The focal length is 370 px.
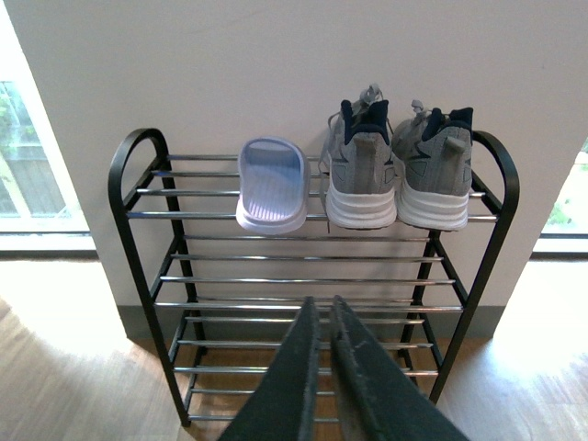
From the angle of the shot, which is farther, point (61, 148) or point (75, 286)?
point (75, 286)

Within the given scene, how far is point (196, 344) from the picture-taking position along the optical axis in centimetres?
68.6

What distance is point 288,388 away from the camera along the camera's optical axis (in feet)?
0.21

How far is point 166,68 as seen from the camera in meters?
0.54

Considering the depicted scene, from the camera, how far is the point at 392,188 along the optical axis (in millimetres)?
387

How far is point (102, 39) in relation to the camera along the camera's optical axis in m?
0.52

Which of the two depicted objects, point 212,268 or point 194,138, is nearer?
point 194,138

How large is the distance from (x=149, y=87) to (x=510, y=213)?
0.53 m

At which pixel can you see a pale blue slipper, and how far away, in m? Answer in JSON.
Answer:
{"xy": [273, 184], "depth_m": 0.479}

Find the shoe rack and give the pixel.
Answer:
(124, 169)

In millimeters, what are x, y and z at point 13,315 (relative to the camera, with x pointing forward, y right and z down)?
(1001, -777, 251)

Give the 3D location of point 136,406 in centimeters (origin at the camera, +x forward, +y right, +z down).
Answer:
(77.3, -33.6, 38.7)

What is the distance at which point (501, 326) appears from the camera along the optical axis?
1.01 meters

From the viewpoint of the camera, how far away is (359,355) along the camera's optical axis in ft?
0.25

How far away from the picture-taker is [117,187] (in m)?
0.44

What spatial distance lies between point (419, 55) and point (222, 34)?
283 mm

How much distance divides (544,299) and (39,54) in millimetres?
1363

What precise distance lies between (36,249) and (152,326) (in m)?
0.94

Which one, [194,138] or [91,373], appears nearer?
[194,138]
